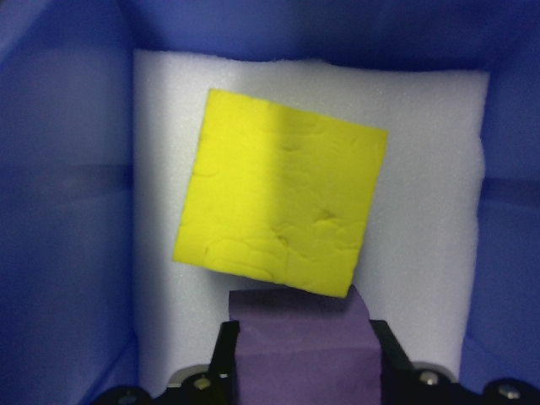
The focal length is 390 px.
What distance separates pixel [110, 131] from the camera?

Roughly 0.161 m from the viewpoint.

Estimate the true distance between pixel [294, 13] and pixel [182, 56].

Somewhere around 0.056 m.

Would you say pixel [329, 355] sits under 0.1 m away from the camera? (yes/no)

no

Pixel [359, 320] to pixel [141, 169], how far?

0.118 m

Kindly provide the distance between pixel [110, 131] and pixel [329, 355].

About 0.121 m apart.

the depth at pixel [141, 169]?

The depth is 0.185 m.

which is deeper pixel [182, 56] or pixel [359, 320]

Pixel [182, 56] is deeper.

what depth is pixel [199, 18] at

About 0.164 m from the camera.

